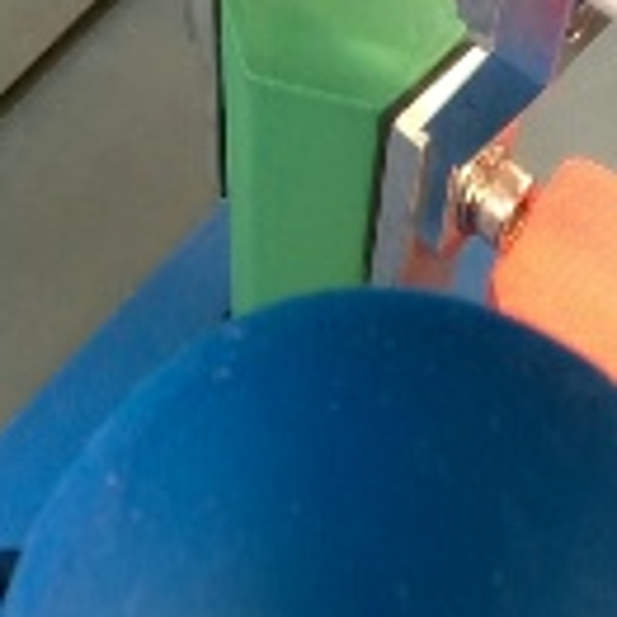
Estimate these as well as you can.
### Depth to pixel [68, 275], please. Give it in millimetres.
Pixel [68, 275] sits about 254 mm away.

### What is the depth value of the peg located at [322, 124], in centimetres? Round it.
Depth: 11 cm.

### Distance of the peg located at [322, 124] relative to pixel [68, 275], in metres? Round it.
~0.17 m

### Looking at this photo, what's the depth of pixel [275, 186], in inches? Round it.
About 5 in.

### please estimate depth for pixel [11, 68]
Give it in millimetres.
Looks like 298 mm.

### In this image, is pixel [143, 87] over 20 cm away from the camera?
Yes

